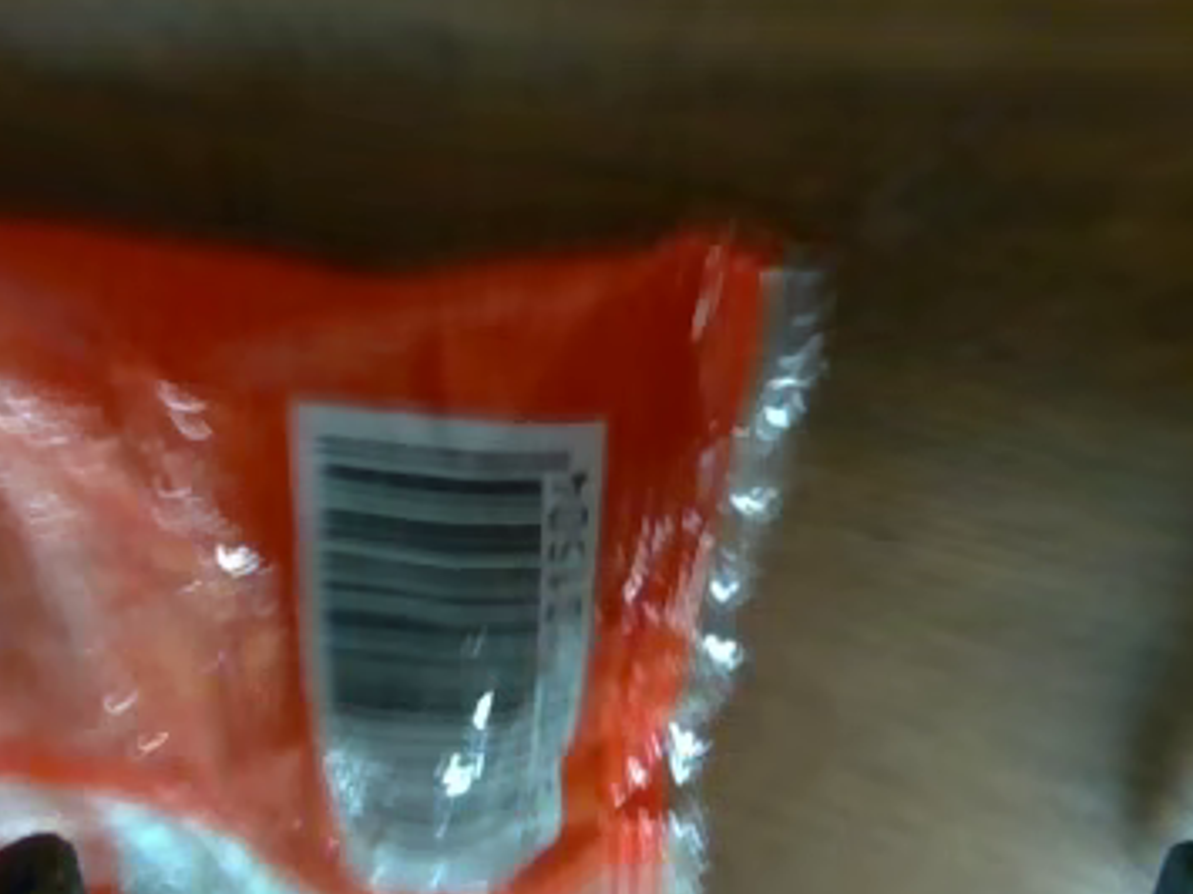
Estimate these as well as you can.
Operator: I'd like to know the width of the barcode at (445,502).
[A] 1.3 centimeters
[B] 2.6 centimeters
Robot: B
